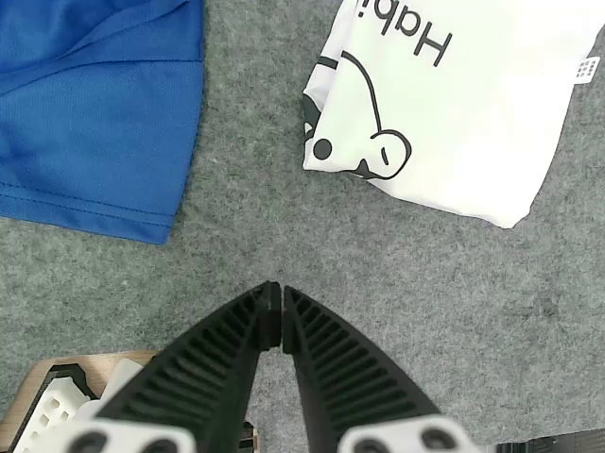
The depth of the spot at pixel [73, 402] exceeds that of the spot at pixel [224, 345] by 13.4 centimetres.
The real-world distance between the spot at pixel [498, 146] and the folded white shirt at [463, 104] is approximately 3.1 centimetres.
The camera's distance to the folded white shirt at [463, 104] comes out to 23.3 centimetres.
